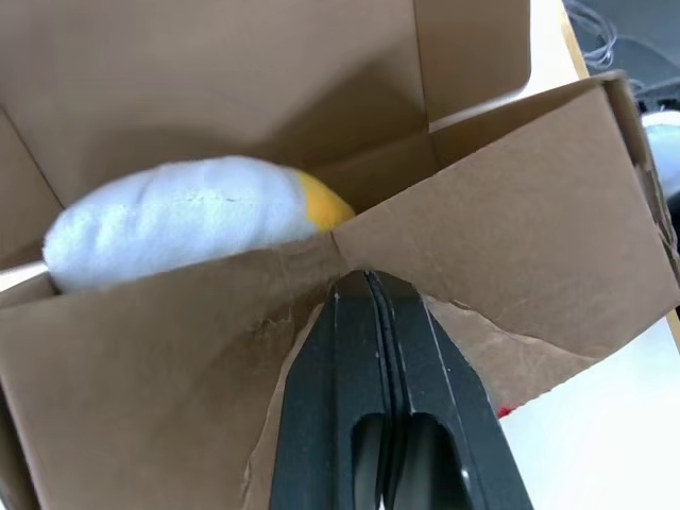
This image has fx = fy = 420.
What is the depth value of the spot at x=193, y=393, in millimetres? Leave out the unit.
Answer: 92
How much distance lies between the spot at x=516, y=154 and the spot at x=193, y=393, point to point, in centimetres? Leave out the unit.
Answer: 9.3
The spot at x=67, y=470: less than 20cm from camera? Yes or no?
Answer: yes
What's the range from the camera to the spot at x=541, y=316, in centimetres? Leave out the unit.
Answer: 10.4
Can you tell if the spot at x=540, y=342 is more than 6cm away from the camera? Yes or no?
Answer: yes
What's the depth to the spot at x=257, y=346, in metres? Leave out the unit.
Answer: 0.097
